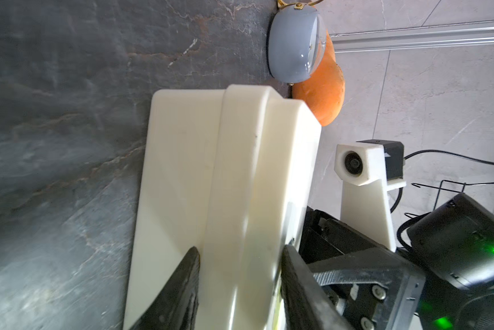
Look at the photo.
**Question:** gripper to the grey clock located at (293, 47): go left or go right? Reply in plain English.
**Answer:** Horizontally, the grey clock located at (293, 47) is offset from the gripper to the right.

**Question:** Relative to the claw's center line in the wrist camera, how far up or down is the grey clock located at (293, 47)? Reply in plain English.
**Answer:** In the end effector frame, the vertical misalignment between the approach axis and the grey clock located at (293, 47) is 89 mm up.

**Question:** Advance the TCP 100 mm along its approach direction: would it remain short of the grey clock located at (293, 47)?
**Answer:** yes

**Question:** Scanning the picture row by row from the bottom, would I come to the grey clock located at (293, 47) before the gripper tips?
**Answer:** No.

